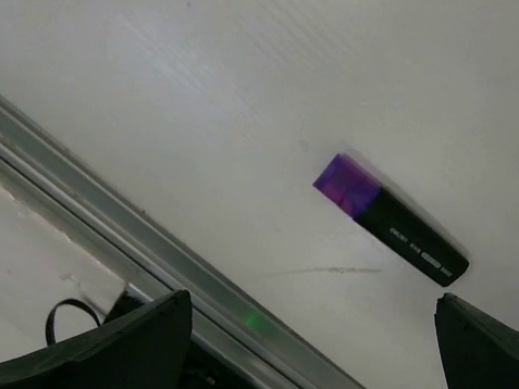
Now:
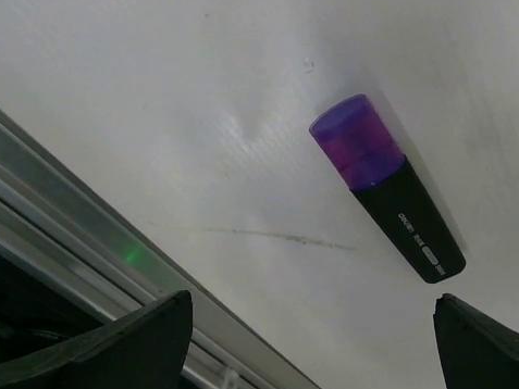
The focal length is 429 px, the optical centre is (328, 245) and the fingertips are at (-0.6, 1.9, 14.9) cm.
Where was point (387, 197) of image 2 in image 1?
[378, 217]
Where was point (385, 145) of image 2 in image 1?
[362, 179]
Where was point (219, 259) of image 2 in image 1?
[290, 299]
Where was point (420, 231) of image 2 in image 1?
[414, 240]
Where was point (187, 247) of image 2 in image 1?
[268, 293]
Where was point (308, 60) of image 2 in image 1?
[301, 143]
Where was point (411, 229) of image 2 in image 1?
[405, 240]
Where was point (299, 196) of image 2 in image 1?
[326, 234]
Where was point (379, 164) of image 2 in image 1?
[363, 193]
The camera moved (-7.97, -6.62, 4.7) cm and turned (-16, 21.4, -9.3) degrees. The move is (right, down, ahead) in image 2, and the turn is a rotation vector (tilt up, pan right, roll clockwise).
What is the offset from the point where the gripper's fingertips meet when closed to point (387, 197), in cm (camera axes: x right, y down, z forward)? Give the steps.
Match in image 1: (378, 217)
Lens distortion: small
With the camera's turn undone = (378, 217) rotated by (16, -21.4, 9.3) degrees = (228, 83)
Parallax in x = 228 - 387 = -159 px
Pixels from centre = 228 - 328 = -100 px
Depth = (focal length * move right - pixels from centre * move ahead) / parallax = (429 * (-7.97) - (-100) * 4.7) / (-159) = (-3419.13 - (-470)) / (-159) = -2949.13 / (-159) = 18.5 cm
Right of the camera = (x - centre x) * depth / focal length = (387 - 328) * 18.5 / 429 = 2.5 cm
Down from the camera = (y - centre y) * depth / focal length = (197 - 245) * 18.5 / 429 = -2.1 cm
From the fingertips = (right, down, depth) - fingertips = (2.5, -2.1, 18.5) - (-0.6, 1.9, 14.9) = (3.1, -4.0, 3.6) cm
Between the fingers? no
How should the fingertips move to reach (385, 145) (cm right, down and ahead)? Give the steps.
Match in image 1: (362, 179)
Lens distortion: small
With the camera's turn undone = (362, 179) rotated by (16, -21.4, 9.3) degrees = (216, 34)
Parallax in x = 216 - 385 = -169 px
Pixels from centre = 216 - 328 = -112 px
Depth = (focal length * move right - pixels from centre * move ahead) / parallax = (429 * (-7.97) - (-112) * 4.7) / (-169) = (-3419.13 - (-526.4)) / (-169) = -2892.73 / (-169) = 17.1 cm
Right of the camera = (x - centre x) * depth / focal length = (385 - 328) * 17.1 / 429 = 2.3 cm
Down from the camera = (y - centre y) * depth / focal length = (145 - 245) * 17.1 / 429 = -4.0 cm
From the fingertips = (right, down, depth) - fingertips = (2.3, -4.0, 17.1) - (-0.6, 1.9, 14.9) = (2.9, -5.9, 2.2) cm
Between the fingers? no
